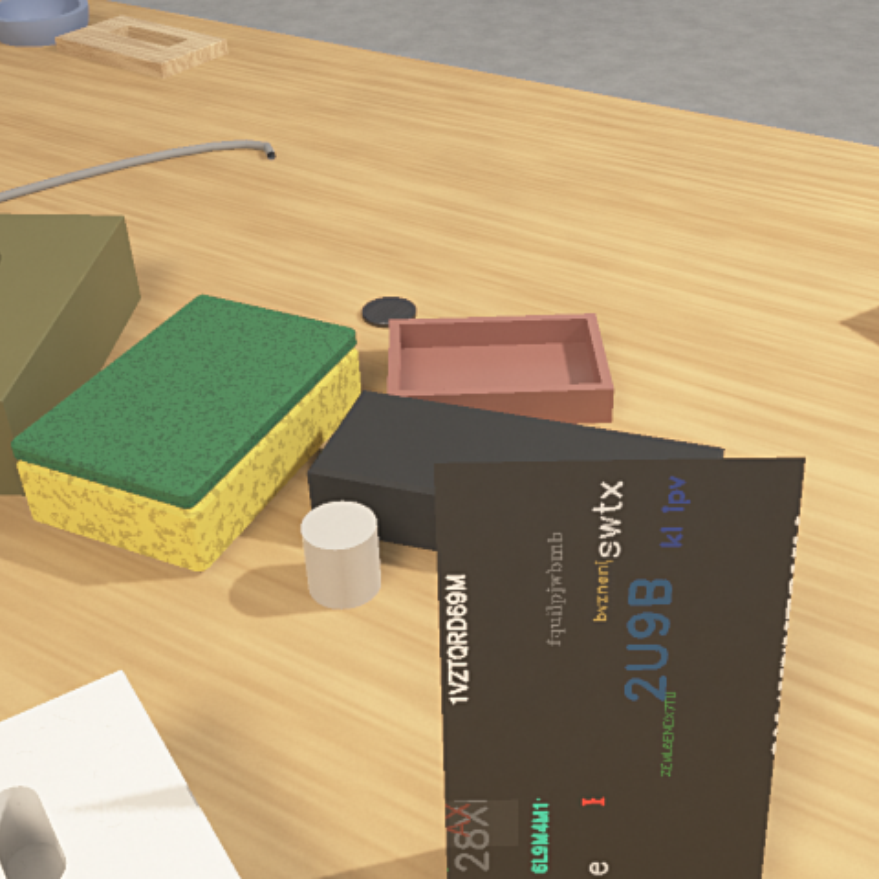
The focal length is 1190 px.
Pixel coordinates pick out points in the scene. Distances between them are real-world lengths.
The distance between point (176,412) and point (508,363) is 4.6 in.
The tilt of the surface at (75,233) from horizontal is 0°.
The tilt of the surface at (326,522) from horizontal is 0°.
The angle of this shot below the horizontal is 36°.
